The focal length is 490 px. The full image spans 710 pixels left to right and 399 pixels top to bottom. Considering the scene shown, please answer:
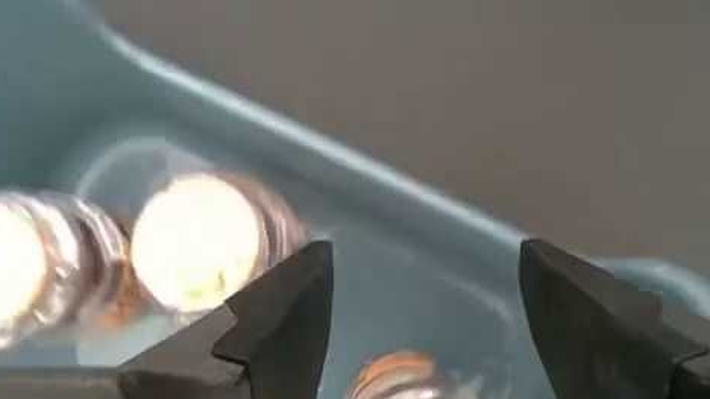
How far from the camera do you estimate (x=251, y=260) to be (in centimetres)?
11.5

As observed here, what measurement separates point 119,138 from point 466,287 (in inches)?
5.32

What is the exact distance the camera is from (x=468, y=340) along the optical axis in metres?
0.173

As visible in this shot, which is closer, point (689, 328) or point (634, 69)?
point (689, 328)

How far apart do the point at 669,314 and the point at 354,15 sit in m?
0.155

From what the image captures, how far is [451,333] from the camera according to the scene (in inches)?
6.84

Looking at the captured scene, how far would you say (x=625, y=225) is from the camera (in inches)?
7.03

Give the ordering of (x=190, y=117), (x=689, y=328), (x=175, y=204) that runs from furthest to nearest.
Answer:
(x=190, y=117) > (x=175, y=204) > (x=689, y=328)

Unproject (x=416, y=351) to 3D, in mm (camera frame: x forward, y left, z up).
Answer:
(173, -22, -53)

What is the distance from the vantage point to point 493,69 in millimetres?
185

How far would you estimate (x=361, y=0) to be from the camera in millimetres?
189

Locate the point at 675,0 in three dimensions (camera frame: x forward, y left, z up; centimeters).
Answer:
(18.9, -13.0, 8.0)

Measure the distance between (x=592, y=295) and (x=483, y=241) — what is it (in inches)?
3.97

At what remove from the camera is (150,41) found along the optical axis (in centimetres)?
18.7

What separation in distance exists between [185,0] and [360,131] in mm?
85

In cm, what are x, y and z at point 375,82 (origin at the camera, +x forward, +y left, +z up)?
(18.5, -0.8, 4.4)

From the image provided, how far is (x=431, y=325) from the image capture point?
6.86 inches

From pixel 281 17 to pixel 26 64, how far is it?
0.289ft

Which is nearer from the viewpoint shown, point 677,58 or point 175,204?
point 175,204

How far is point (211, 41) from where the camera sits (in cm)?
18.7

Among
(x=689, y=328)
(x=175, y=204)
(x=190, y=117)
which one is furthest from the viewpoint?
(x=190, y=117)

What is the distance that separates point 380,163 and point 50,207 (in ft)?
0.337
